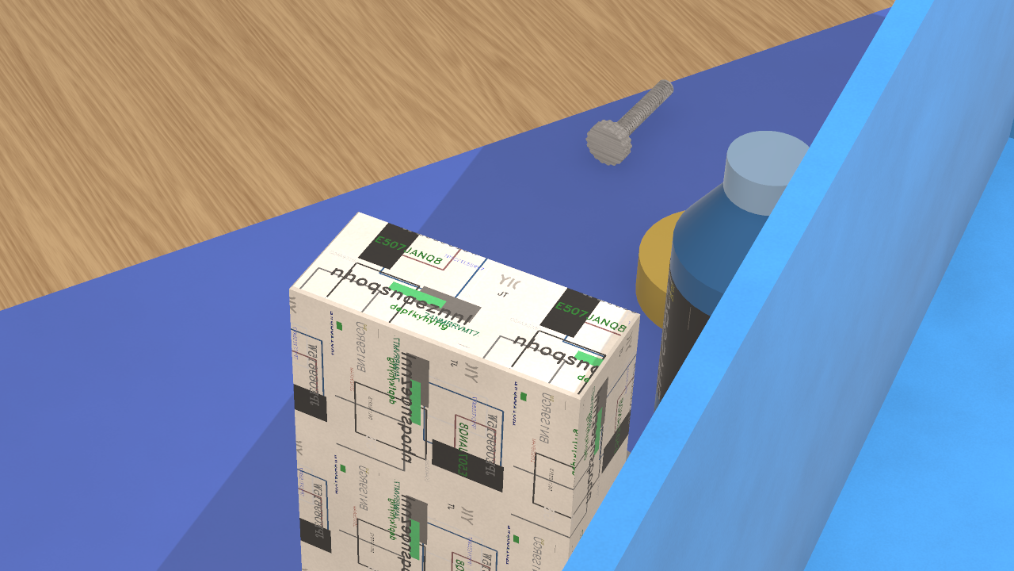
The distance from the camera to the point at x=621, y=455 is 62 centimeters.
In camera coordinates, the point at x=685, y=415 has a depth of 51 centimeters.
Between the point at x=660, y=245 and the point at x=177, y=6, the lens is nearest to the point at x=660, y=245.
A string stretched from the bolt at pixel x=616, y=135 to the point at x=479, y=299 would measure 34 centimeters.
